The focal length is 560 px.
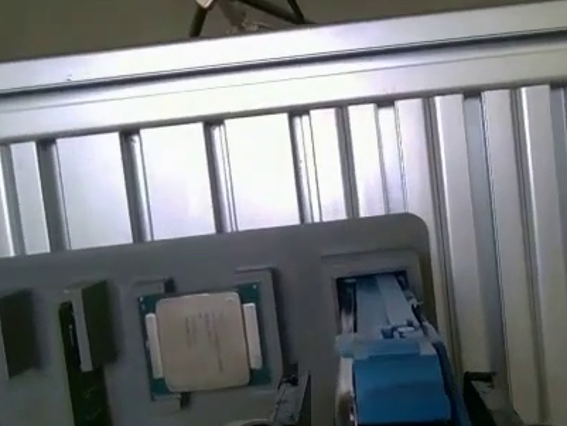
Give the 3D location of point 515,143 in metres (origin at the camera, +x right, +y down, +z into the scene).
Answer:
(0.107, -0.032, 0.249)

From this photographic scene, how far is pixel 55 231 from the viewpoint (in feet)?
0.892

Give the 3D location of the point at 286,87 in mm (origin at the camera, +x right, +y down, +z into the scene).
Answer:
(2, -57, 259)

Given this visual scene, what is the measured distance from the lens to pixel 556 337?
24.7 cm

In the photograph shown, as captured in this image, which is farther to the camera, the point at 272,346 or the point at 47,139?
the point at 47,139

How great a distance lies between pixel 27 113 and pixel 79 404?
0.436ft

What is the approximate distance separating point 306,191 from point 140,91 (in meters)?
0.089

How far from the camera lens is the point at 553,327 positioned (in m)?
0.247

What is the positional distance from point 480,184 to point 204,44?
0.467 ft

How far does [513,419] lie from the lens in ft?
0.375

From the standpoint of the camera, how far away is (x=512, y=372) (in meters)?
0.249

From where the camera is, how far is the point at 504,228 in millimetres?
249

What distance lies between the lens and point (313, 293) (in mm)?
250

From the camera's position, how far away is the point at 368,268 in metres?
0.229

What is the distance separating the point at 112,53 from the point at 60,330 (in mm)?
126

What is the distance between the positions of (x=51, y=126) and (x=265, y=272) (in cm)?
12.1

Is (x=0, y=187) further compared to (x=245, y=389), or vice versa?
(x=0, y=187)

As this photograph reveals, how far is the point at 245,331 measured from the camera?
24.2cm

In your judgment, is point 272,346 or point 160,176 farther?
point 160,176

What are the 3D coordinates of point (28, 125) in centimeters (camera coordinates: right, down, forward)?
(-11.6, -4.0, 27.1)

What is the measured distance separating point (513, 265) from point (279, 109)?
13.0cm
